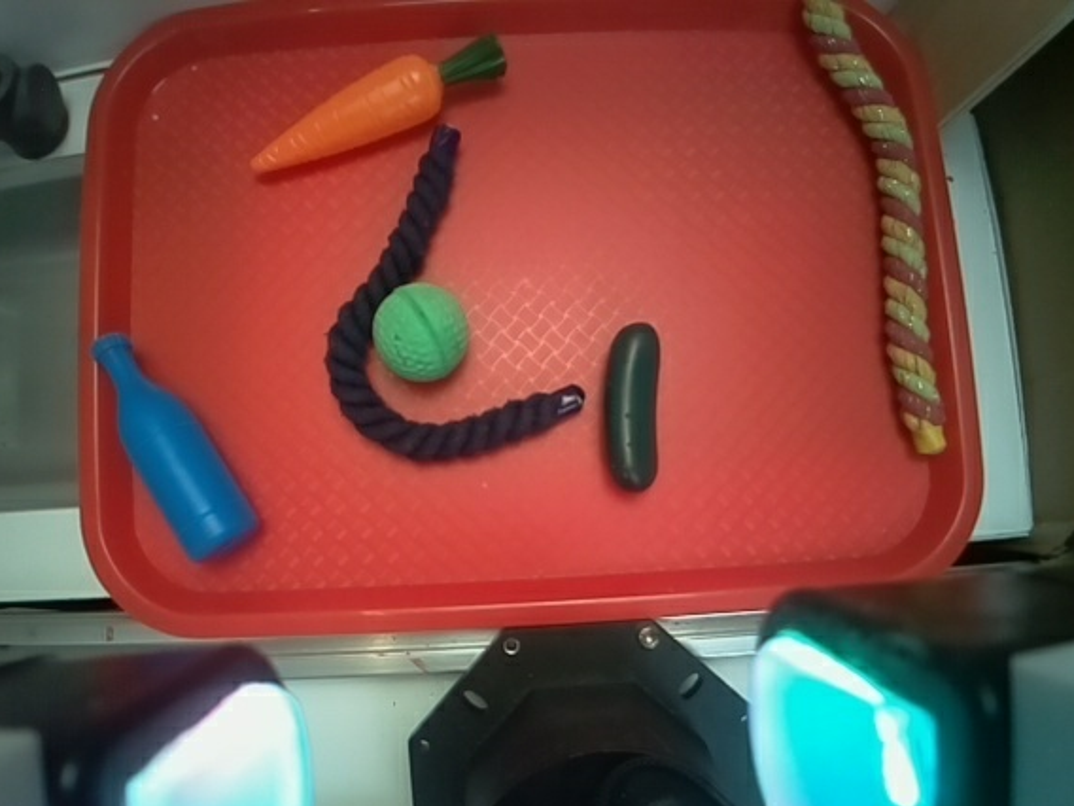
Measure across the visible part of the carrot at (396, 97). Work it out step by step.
Actual size: about 12.7 cm
Opposite edges: (254, 169), (499, 46)
Size in the image = sqrt((499 - 254)^2 + (169 - 46)^2) = 274 px
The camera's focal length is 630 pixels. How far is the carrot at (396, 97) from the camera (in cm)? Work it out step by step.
Depth = focal length * actual size / size in the image = 630 * 12.7 / 274 = 29.2 cm
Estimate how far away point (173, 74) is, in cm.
29.4
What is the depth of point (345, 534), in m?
0.28
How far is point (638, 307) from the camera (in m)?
0.29
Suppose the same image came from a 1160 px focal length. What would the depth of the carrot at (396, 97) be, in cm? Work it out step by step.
Depth = focal length * actual size / size in the image = 1160 * 12.7 / 274 = 53.8 cm
